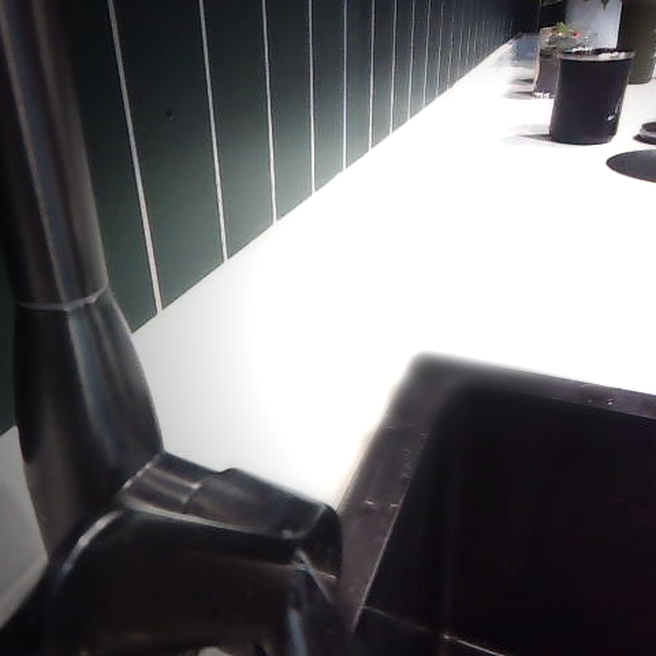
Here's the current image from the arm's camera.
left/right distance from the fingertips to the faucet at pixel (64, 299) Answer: left: 38 mm
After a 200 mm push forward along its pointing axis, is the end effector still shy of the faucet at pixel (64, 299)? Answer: no
